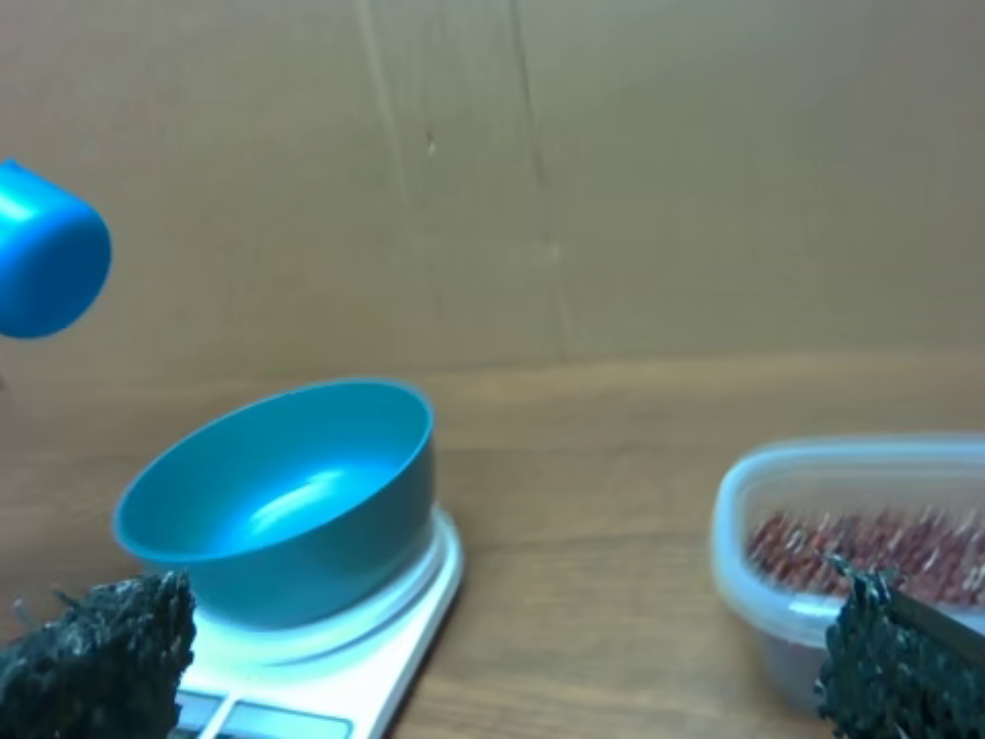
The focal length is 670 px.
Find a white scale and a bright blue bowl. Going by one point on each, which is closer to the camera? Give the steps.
White scale: at (308, 680), depth ~ 31.5 cm
Bright blue bowl: at (282, 503), depth ~ 42.0 cm
Compare the depths: 31.5 < 42.0
Closer: white scale
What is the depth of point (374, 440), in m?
0.426
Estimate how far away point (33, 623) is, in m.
0.427
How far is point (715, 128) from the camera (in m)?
0.536
